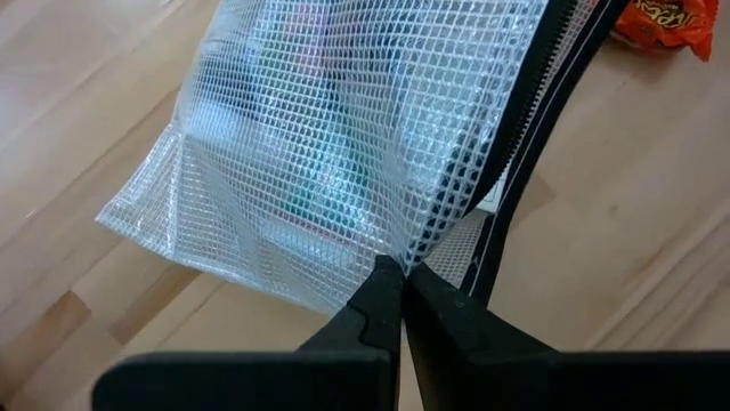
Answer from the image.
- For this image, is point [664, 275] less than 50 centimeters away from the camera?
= Yes.
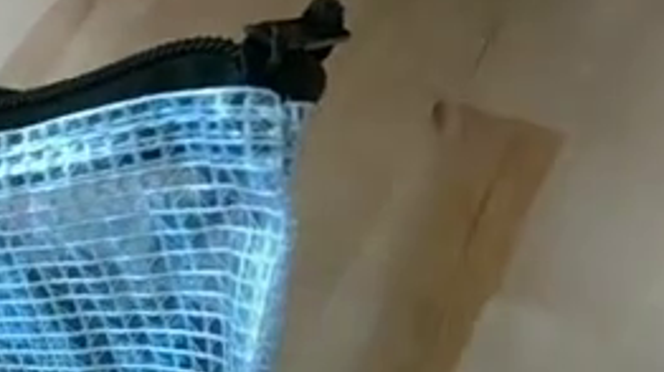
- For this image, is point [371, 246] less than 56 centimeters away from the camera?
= Yes.
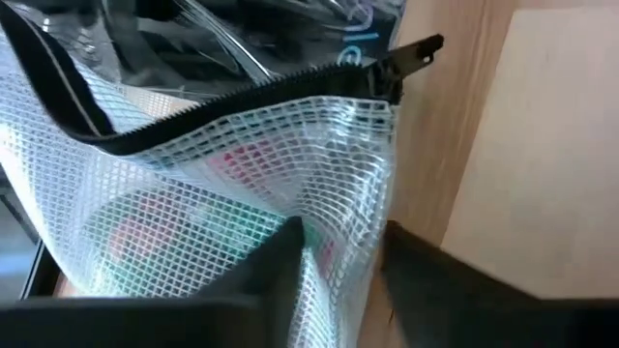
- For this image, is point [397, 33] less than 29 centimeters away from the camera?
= Yes.
